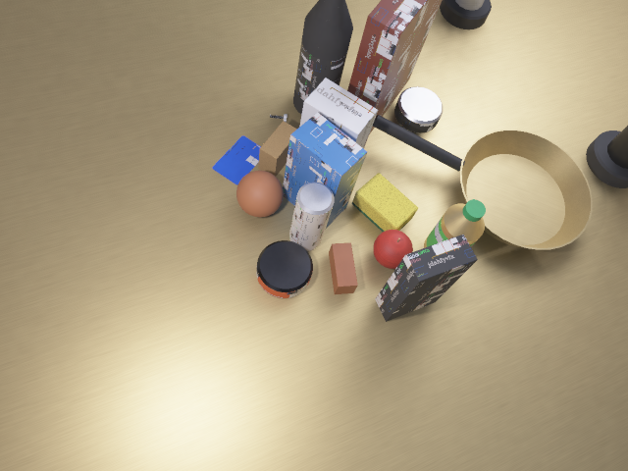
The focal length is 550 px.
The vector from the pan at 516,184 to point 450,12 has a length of 0.400 metres.
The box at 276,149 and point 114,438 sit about 0.478 metres from each other.
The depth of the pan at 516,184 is 0.994 metres.
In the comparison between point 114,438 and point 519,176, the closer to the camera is point 114,438.
